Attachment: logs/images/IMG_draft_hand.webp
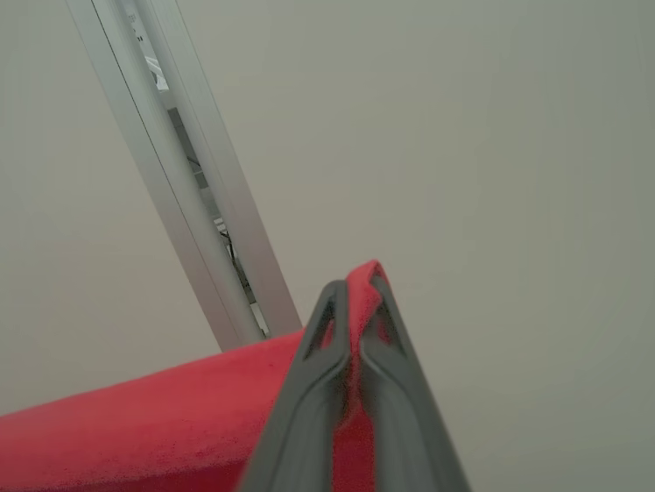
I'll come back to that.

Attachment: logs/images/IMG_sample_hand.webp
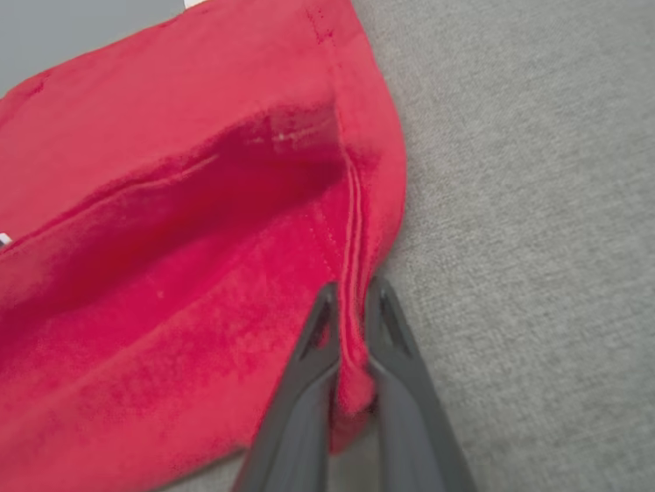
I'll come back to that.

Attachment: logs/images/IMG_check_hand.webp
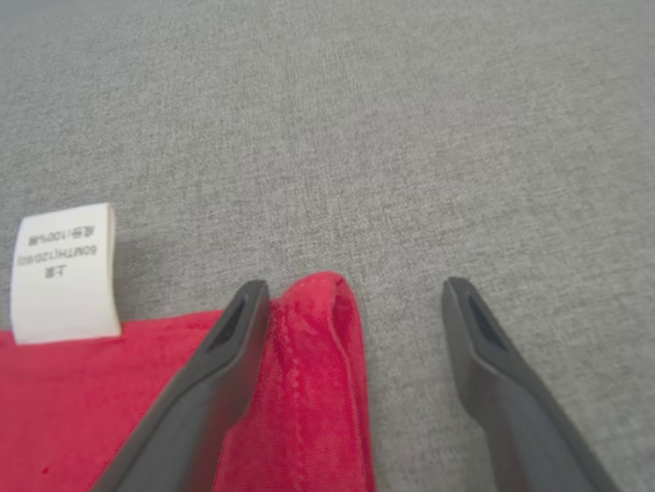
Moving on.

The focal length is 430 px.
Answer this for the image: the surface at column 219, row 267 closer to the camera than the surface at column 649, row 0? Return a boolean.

true

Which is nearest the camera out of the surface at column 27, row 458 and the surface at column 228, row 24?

The surface at column 27, row 458 is closer.

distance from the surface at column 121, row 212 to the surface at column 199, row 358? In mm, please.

It's about 70 mm.

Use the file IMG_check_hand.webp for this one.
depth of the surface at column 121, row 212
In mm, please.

That's 132 mm.

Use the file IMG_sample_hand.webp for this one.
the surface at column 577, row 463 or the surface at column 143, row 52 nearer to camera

Closer: the surface at column 577, row 463

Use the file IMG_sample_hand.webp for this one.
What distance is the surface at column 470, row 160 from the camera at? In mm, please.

That's 115 mm.

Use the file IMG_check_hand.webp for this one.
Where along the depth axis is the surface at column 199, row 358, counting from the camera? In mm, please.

The camera is 81 mm from the surface at column 199, row 358.

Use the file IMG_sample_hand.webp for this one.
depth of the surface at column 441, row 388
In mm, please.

87 mm.

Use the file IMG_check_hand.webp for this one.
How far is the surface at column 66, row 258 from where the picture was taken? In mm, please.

Estimated at 104 mm.

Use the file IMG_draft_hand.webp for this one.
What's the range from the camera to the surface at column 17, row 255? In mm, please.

405 mm, roughly.

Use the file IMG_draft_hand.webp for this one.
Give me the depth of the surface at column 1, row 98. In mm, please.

It's 382 mm away.

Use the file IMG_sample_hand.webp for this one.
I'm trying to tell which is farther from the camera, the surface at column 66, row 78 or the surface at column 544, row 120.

The surface at column 66, row 78 is farther.

